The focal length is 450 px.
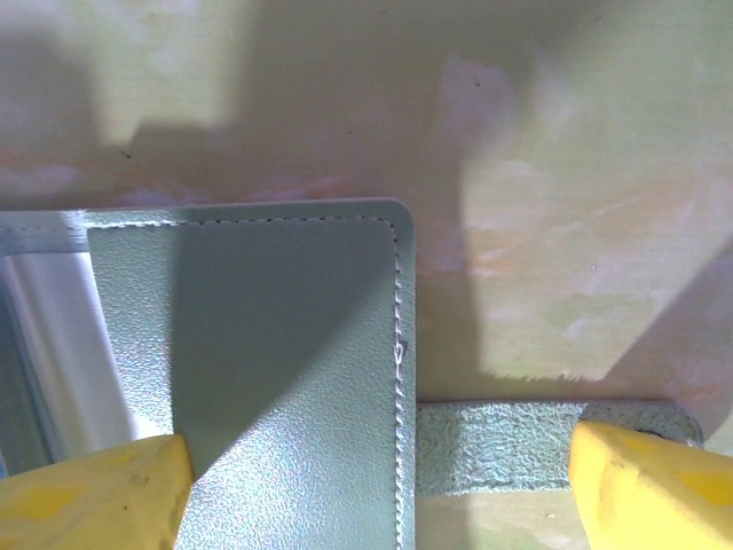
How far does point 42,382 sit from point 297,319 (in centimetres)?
5.2

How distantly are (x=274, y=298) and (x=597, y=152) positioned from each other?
63mm

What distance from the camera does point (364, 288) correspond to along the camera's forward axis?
81mm

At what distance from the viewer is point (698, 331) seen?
8.8 cm

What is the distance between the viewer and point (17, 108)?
7.8 centimetres

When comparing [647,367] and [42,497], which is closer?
[42,497]

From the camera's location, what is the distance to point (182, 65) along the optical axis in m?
0.076

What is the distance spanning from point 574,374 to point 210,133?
8.4 centimetres

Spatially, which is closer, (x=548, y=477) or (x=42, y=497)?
(x=42, y=497)

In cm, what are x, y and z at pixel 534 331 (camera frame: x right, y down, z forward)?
(3.3, 1.1, 8.8)

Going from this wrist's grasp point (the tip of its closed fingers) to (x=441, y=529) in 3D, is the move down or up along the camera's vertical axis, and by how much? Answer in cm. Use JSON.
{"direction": "down", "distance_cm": 2.2}

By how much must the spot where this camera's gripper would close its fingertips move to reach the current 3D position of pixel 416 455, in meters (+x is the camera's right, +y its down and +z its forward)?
(0.008, 0.002, 0.003)

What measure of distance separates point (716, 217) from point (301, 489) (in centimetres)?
9.6

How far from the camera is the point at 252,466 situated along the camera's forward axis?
0.295 ft

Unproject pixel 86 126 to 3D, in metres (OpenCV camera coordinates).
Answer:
(-0.050, -0.027, 0.079)

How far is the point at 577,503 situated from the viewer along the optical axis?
3.53 inches

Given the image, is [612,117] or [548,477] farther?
[548,477]

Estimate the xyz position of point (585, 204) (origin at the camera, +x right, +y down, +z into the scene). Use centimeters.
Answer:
(4.0, -1.3, 8.1)

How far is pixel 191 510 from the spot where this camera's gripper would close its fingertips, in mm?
41

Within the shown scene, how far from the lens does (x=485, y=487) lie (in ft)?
0.323

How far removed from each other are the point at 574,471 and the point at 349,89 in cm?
8.7

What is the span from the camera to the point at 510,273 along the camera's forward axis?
0.279 ft

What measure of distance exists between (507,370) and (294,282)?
0.047 metres

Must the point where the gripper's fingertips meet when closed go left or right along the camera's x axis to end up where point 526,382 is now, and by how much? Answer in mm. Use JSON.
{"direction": "right", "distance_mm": 30}

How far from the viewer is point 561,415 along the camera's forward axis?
93 millimetres
